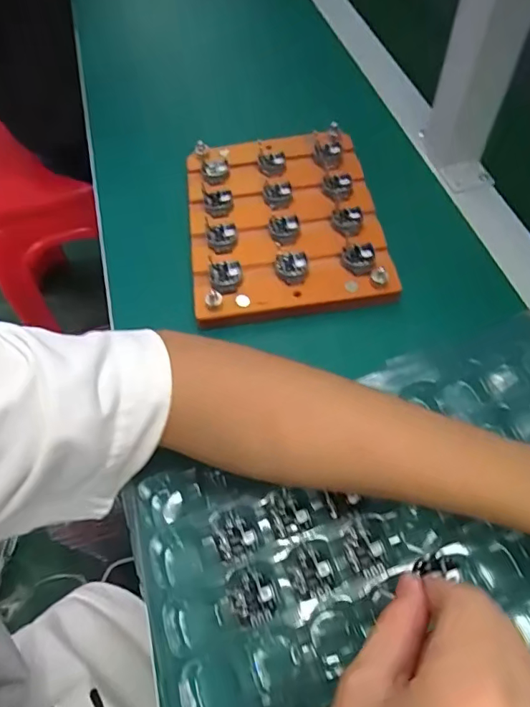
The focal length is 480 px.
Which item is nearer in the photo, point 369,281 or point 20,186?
point 369,281

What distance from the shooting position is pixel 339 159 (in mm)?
421

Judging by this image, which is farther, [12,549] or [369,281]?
[12,549]

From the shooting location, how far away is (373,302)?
351 millimetres

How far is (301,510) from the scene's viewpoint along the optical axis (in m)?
0.28

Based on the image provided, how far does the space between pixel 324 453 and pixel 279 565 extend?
0.07m

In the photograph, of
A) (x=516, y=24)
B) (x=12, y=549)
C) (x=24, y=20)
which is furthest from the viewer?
(x=12, y=549)

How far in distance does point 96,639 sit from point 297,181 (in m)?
0.41

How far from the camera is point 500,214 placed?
1.316 feet

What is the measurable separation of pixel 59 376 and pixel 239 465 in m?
0.10

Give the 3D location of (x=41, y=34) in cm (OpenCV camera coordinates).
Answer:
(-30.2, -42.9, 64.5)

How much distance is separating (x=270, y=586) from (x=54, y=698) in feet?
0.65

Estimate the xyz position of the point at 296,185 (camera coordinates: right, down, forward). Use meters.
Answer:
(0.027, -0.144, 0.411)

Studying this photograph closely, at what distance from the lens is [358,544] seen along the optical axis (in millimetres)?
271

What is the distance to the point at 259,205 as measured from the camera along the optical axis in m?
0.40

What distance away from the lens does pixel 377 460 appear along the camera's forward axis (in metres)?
0.22

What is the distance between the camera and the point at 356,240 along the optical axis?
372 mm

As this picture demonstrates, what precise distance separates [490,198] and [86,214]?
2.199 feet

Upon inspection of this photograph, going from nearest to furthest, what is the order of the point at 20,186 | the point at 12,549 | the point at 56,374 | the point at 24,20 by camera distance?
the point at 56,374 → the point at 24,20 → the point at 20,186 → the point at 12,549

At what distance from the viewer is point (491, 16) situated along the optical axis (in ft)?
1.09

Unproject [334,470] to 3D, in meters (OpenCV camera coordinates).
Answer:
(0.033, 0.056, 0.228)

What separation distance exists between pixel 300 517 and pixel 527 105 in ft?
1.23

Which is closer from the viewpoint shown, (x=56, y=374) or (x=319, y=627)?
(x=56, y=374)
